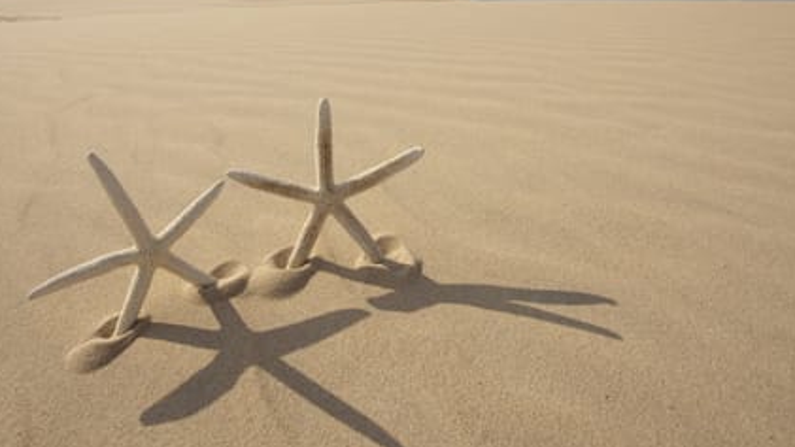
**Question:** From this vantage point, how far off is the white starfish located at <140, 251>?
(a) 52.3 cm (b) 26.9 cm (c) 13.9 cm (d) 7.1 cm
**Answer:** (b) 26.9 cm

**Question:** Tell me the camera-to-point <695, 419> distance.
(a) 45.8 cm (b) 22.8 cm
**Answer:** (b) 22.8 cm

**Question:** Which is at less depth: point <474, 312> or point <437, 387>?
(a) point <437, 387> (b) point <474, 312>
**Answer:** (a) point <437, 387>

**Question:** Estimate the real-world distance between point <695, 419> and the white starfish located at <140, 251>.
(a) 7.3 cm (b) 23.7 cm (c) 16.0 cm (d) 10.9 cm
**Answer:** (b) 23.7 cm

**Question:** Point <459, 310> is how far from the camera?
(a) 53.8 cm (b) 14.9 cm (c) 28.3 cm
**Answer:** (c) 28.3 cm

